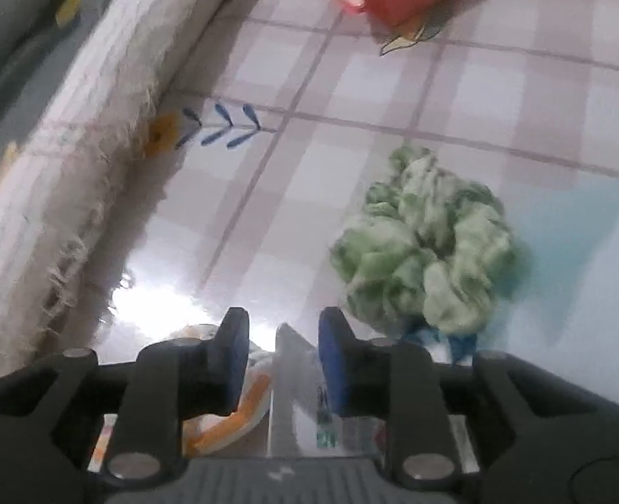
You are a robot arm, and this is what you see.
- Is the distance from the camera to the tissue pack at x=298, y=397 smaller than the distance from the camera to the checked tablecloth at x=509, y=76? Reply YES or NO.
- YES
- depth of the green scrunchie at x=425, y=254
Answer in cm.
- ~20 cm
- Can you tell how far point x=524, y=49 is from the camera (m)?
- ~0.26 m
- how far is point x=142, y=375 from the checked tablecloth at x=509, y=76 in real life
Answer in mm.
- ~261 mm
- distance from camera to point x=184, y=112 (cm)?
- ~32 cm
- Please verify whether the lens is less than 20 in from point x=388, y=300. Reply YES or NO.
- YES
